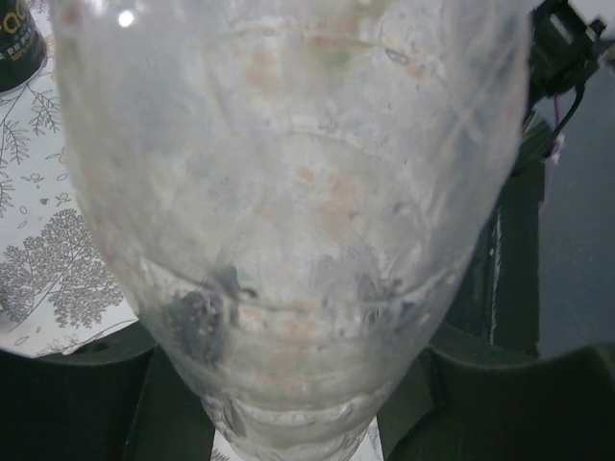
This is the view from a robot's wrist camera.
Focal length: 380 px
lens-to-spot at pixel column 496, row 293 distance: 38 centimetres
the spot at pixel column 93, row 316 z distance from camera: 27 centimetres
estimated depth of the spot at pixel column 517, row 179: 46 centimetres
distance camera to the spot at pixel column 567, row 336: 39 centimetres
